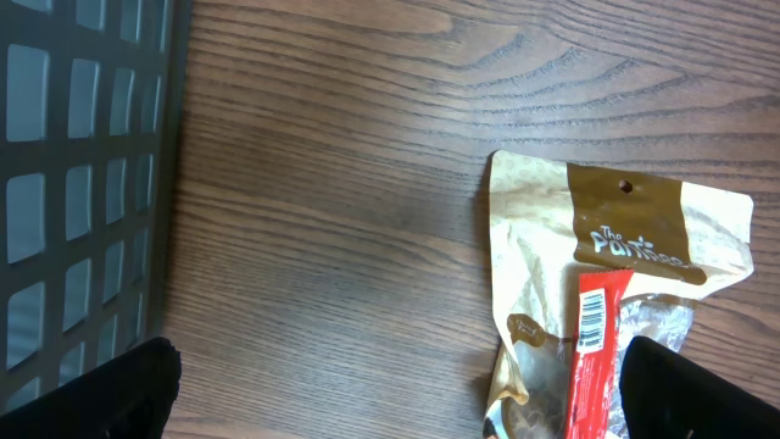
the dark grid-walled basket near [93, 54] left/right of gripper:
Left.
vertical aim offset for the dark grid-walled basket near [93, 54], gripper frame:
6 cm up.
remaining gripper advance to the tan snack pouch near [583, 218]:
12 cm.
lateral correction for the tan snack pouch near [583, 218]:
11 cm to the right.
the white barcode near [591, 299] offset from fingertips along pointing direction:
10 cm.
sideways offset of the white barcode near [591, 299] from fingertips:
10 cm to the right.
fingertip plane to the dark grid-walled basket near [93, 54]:
8 cm.
